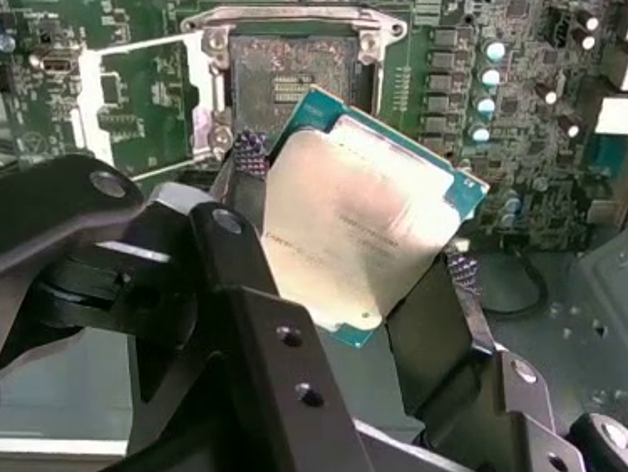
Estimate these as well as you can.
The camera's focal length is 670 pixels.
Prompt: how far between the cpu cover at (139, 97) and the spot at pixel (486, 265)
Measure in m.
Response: The distance is about 0.200 m.

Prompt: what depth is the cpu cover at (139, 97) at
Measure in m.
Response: Somewhere near 0.326 m.

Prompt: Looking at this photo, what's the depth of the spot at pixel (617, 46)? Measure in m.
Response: Looks like 0.303 m.

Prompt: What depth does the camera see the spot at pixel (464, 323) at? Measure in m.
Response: 0.132 m, roughly.

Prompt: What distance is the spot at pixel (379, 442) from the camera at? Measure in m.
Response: Close to 0.086 m.

